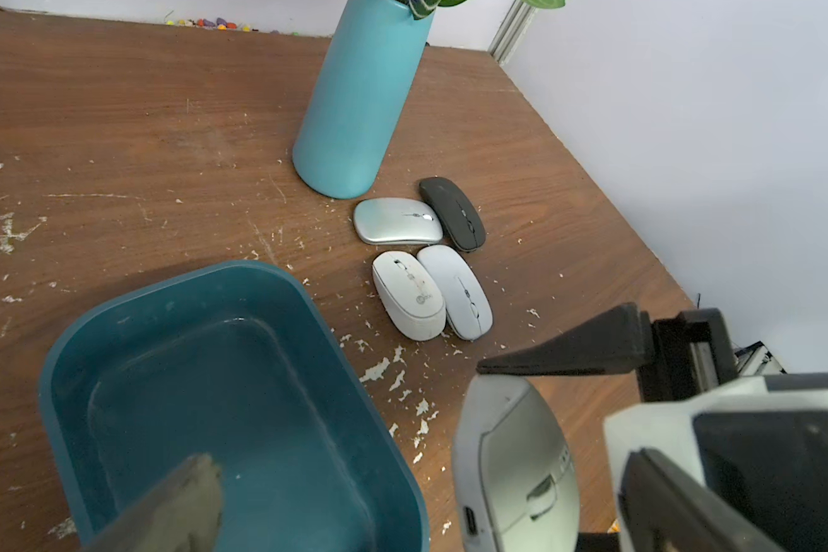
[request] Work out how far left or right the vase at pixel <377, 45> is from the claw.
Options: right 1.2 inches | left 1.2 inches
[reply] left 1.2 inches
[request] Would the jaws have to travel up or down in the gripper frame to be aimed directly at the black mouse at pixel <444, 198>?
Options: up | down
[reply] down
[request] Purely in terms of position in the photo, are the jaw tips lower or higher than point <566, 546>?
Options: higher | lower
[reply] higher
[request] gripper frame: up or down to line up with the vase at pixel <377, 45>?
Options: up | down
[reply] up
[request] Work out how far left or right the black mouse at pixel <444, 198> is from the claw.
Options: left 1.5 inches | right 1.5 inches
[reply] right 1.5 inches
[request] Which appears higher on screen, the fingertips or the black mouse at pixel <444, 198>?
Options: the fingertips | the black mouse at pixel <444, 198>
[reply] the black mouse at pixel <444, 198>
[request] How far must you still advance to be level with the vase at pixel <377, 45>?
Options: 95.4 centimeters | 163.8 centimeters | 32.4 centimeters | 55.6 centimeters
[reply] 32.4 centimeters
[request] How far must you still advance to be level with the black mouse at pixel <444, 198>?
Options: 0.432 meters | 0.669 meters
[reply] 0.432 meters
